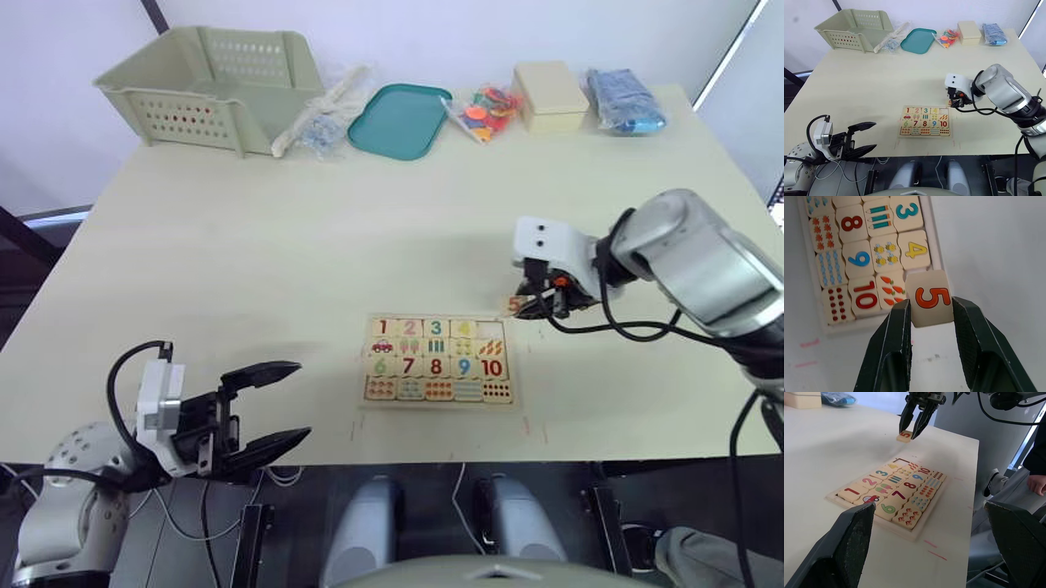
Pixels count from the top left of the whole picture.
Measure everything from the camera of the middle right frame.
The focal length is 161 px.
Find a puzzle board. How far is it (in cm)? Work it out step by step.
Pixel: (929, 245)
Edge pixels: (809, 266), (938, 244)
Span in the image = sqrt((938 - 809)^2 + (266 - 244)^2) = 131 px
Physical span ≈ 12.9 cm
Distance from the camera = focal length * physical span / span in the image = 161 * 12.9 / 131 = 15.9 cm
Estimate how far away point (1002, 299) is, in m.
0.155
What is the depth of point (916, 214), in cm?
15.3
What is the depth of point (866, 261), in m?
0.155
